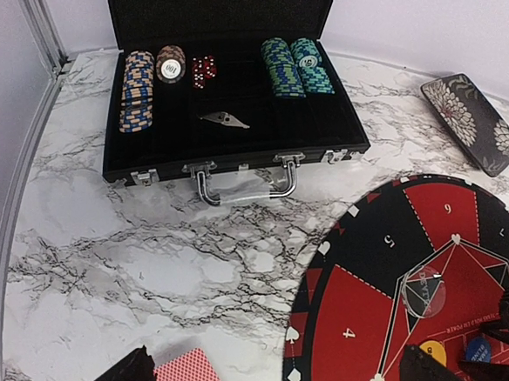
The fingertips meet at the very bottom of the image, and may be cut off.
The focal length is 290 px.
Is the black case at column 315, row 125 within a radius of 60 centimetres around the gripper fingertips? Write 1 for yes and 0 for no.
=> 1
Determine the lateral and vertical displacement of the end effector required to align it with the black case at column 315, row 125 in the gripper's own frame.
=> right by 4.7 centimetres and up by 4.3 centimetres
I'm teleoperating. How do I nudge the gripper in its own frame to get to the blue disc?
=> right by 25.5 centimetres, down by 18.1 centimetres and forward by 12.0 centimetres
